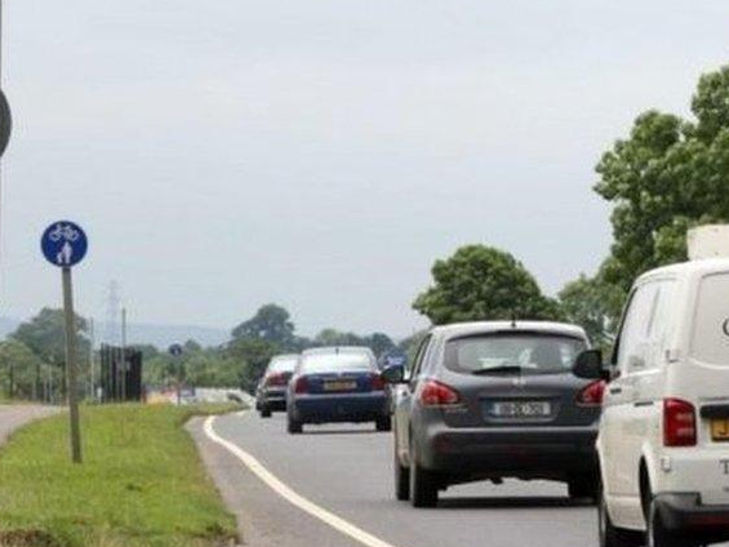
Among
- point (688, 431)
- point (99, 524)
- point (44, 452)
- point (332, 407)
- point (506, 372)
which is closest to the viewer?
point (688, 431)

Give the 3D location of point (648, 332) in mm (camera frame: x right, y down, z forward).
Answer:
(1655, 342, 18823)

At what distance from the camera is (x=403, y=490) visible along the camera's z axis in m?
29.5

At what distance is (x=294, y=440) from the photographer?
5097cm

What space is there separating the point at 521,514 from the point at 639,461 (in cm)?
837

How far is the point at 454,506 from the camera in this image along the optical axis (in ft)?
93.6

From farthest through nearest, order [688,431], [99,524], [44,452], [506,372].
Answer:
1. [44,452]
2. [506,372]
3. [99,524]
4. [688,431]

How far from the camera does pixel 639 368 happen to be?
18.8m

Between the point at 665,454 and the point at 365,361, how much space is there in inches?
1494

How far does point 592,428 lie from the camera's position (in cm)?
2796

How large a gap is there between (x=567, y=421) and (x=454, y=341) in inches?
49.4

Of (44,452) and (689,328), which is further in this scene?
(44,452)

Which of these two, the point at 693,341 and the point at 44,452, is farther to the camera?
the point at 44,452

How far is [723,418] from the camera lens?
1769 cm

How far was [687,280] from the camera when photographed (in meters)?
17.9

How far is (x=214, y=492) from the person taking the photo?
30356 millimetres

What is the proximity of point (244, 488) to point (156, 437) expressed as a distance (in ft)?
52.7

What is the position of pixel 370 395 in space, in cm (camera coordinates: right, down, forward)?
(11, 207, 5464)

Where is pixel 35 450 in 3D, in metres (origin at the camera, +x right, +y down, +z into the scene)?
(-4.12, 2.22, 40.37)

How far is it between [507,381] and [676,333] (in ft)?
33.8

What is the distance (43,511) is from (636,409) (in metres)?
6.71

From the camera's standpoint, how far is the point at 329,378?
179ft
